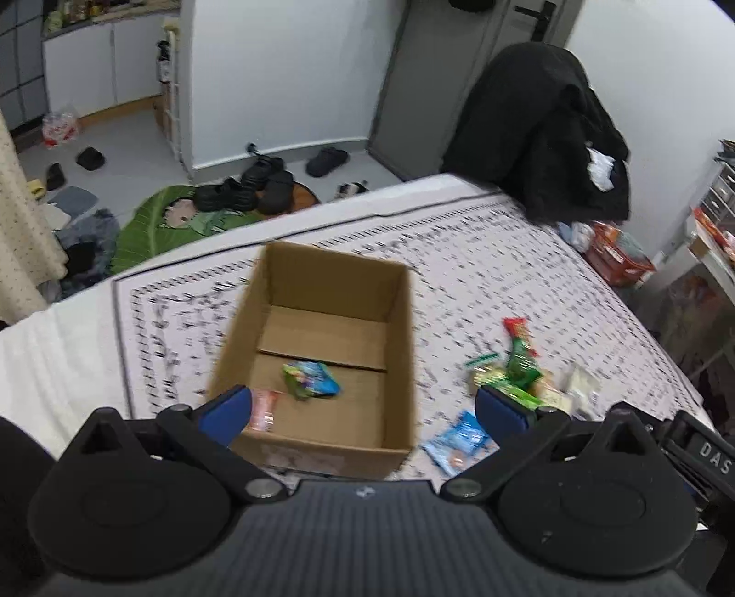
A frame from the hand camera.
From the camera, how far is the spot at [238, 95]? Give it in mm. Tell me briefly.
Approximately 1030 mm.
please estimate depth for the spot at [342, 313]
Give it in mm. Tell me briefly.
Maybe 385 mm.
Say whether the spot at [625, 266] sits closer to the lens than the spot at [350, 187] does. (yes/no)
Yes
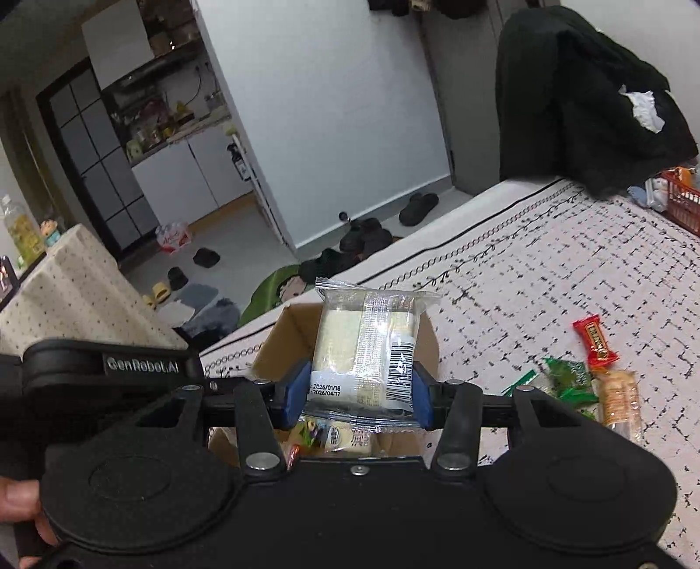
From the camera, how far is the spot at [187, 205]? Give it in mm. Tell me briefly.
Approximately 2112 mm.
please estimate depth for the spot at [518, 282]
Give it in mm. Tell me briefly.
Maybe 377 mm.
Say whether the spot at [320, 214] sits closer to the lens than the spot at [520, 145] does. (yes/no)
No
